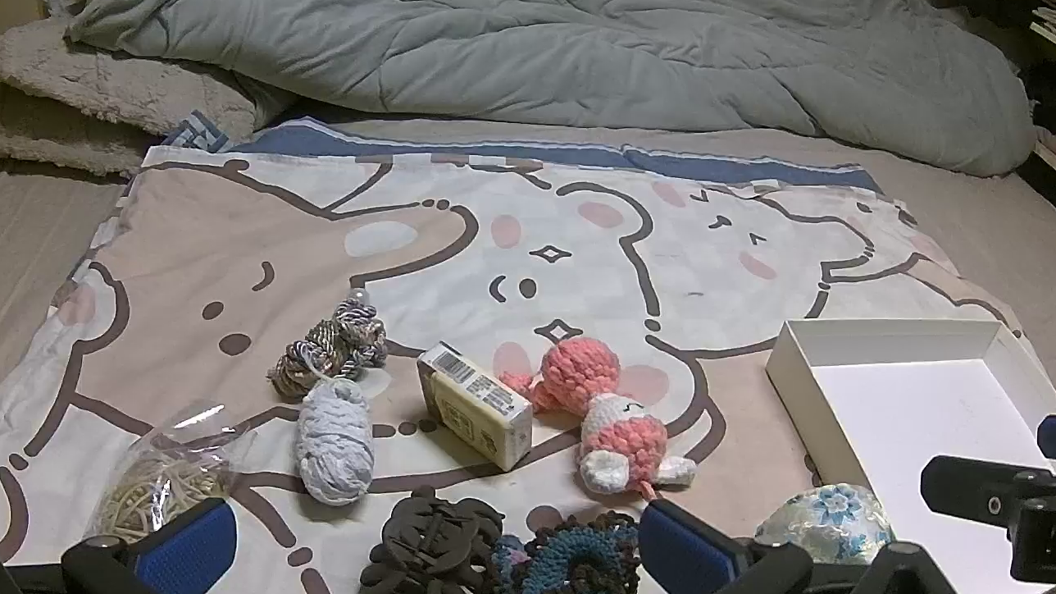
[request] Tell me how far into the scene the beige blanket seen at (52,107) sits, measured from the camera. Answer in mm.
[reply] 617 millimeters.
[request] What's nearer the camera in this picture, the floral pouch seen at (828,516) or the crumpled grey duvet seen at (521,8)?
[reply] The floral pouch.
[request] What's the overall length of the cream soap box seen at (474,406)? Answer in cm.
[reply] 9.0 centimeters.
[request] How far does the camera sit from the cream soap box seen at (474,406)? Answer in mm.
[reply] 360 millimeters.
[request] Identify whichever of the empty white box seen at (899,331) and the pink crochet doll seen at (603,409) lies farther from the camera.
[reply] The empty white box.
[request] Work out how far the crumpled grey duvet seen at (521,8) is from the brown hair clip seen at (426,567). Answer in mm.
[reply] 847 millimeters.
